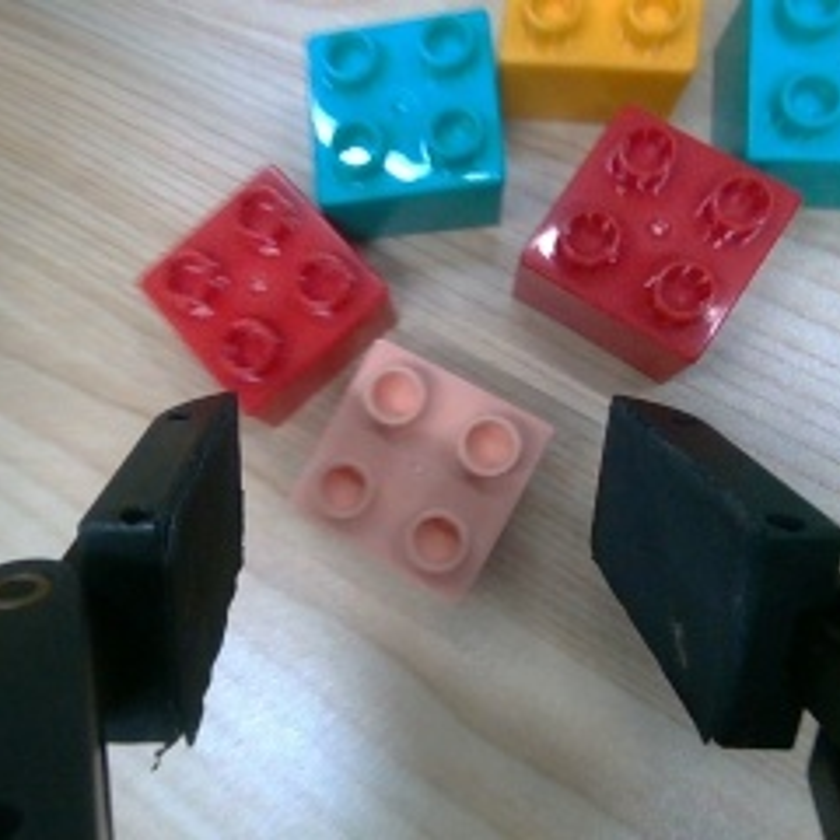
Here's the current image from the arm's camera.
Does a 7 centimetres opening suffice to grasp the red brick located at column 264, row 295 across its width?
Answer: yes
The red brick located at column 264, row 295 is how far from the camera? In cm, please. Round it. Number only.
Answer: 13
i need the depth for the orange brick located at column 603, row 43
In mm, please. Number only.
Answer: 124
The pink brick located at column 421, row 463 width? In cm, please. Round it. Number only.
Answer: 3
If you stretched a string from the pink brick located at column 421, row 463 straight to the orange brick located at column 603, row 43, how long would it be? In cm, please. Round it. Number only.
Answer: 8
